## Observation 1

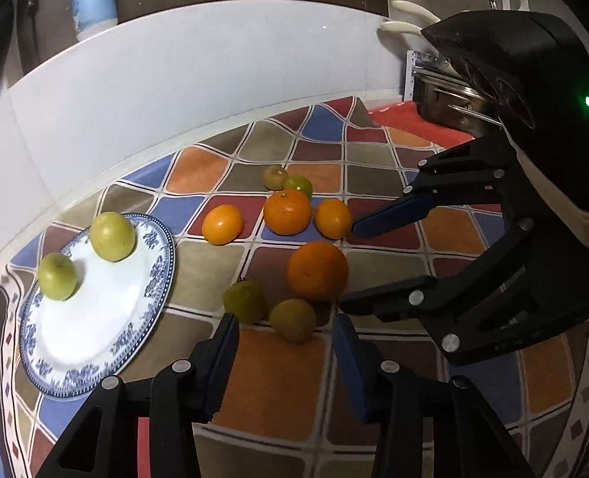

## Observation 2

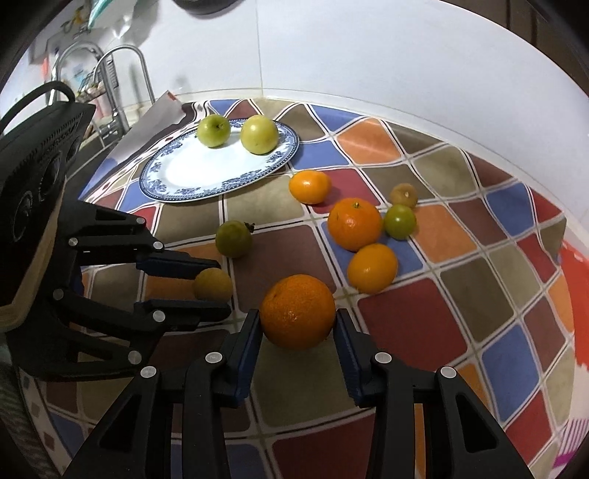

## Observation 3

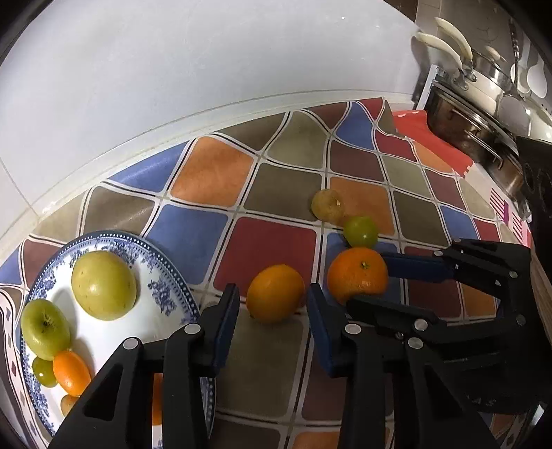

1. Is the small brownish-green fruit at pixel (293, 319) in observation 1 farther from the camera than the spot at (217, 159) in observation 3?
No.
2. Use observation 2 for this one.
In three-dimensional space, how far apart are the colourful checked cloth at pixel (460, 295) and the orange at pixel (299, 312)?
0.138 m.
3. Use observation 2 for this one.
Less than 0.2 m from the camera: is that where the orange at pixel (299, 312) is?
Yes.
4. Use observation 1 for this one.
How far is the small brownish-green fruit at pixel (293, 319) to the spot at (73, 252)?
0.281 m.
